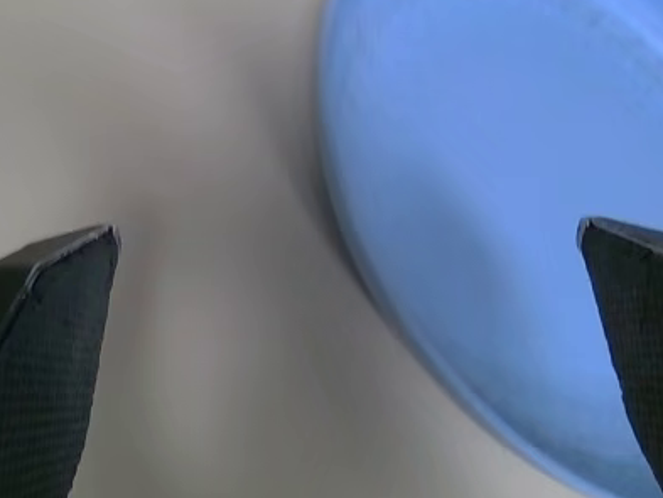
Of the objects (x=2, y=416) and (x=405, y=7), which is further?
(x=405, y=7)

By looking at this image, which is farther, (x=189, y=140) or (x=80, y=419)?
(x=189, y=140)

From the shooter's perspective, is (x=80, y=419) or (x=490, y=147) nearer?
(x=80, y=419)

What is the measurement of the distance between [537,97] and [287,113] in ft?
0.317

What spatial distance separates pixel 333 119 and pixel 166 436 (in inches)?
3.46

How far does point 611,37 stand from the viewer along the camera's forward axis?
25.9 cm

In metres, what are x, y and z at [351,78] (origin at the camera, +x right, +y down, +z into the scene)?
(0.006, -0.047, 0.184)

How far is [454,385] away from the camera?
0.155 m

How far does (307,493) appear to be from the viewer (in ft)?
0.462

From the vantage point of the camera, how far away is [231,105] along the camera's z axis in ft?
0.553

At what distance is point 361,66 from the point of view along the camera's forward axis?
0.615 ft

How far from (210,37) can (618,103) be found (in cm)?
15.6

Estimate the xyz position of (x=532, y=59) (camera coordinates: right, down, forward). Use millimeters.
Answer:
(70, -66, 233)

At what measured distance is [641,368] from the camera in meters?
0.089

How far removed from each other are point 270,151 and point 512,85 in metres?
0.096

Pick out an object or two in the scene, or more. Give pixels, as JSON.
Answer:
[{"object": "beige table", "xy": [4, 21]}, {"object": "light blue plate", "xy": [540, 205]}]

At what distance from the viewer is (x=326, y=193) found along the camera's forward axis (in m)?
0.172

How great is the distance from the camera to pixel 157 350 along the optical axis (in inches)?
5.38
